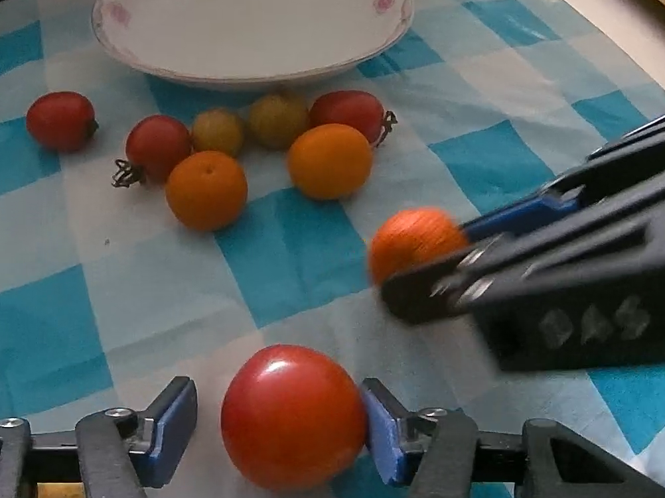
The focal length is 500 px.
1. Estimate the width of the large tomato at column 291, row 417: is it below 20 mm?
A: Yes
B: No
B
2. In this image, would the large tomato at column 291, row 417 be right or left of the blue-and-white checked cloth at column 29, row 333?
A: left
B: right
B
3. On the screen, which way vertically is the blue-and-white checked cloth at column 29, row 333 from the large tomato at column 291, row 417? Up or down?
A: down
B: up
B
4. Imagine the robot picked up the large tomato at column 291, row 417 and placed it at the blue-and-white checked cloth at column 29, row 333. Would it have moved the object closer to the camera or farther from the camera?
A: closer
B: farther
B
